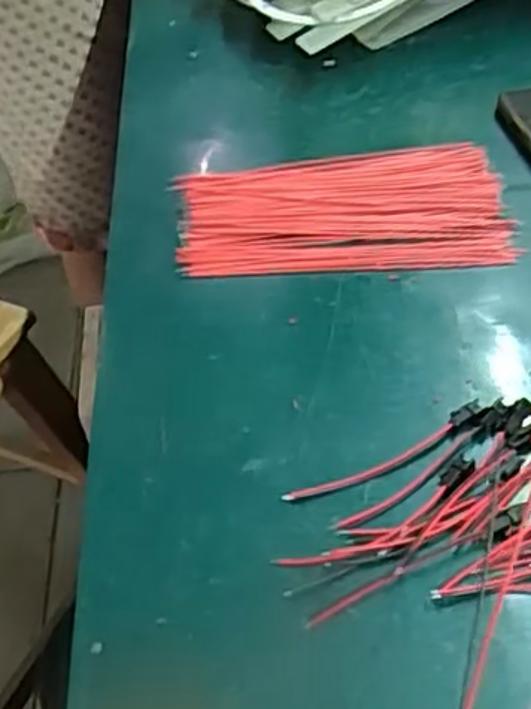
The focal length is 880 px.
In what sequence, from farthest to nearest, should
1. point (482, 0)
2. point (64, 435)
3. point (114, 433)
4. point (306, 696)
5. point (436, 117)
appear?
1. point (64, 435)
2. point (482, 0)
3. point (436, 117)
4. point (114, 433)
5. point (306, 696)

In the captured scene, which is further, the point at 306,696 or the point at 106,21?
the point at 106,21

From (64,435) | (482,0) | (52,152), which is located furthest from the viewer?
(52,152)

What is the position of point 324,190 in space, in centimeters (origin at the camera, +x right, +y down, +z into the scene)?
(3.4, -9.1, 50.3)

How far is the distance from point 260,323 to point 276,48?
24.8cm

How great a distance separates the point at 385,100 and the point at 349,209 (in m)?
0.13

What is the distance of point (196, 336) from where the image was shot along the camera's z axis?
442 mm

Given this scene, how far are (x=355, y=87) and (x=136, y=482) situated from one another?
1.075 ft

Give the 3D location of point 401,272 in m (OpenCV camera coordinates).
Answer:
(0.072, -0.042, 0.466)

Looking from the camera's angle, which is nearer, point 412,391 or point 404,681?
point 404,681

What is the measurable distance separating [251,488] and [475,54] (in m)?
0.37

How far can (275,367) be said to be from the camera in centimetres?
42.4

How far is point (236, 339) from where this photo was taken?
43.9 centimetres

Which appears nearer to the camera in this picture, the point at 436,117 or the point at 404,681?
the point at 404,681

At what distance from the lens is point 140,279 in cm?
47.3

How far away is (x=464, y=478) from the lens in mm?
373

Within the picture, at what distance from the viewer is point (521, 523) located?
35.6cm

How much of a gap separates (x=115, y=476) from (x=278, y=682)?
0.12 metres

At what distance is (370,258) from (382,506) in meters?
0.16

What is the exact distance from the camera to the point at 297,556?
0.35 metres

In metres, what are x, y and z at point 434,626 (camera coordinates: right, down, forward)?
(0.066, 0.106, 0.332)

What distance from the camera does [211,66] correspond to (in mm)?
617

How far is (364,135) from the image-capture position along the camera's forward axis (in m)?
0.55
